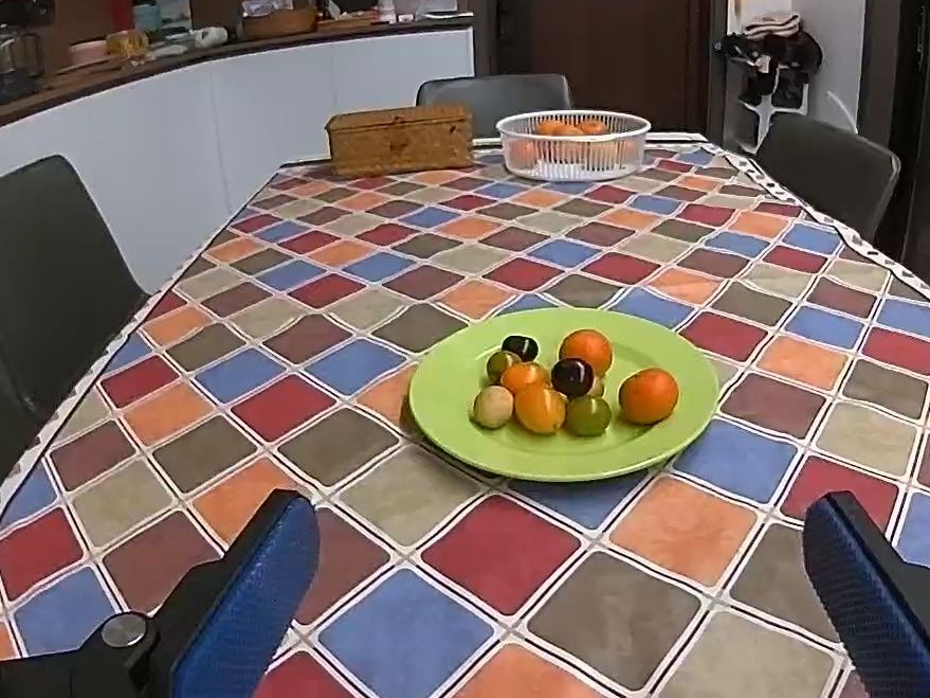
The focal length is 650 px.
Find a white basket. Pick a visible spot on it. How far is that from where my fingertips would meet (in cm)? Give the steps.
Where the fingertips would meet: pixel (560, 488), depth ≈ 13.1 cm
White basket: pixel (535, 155), depth ≈ 104.2 cm
Forward = object depth - fingertip depth = 104.2 - 13.1 = 91.1 cm
Right of the fingertips ≈ -4.2 cm
Down from the fingertips ≈ -30.2 cm
Total distance = √(forward² + right² + down²) = √(91.1² + (-4.2)² + (-30.2)²) = 96.1 cm
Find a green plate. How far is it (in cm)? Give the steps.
Location: (448, 380)
Edge pixels: (409, 394), (717, 394)
Apparent span = 717 - 409 = 308 px
Actual span ≈ 21.9 cm
Distance = focal length × actual span / apparent span = 650 × 21.9 / 308 = 46.2 cm
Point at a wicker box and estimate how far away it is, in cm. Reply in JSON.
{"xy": [418, 136], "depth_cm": 108.0}
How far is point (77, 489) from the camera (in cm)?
36.8
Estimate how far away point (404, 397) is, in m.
0.48
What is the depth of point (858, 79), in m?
1.92
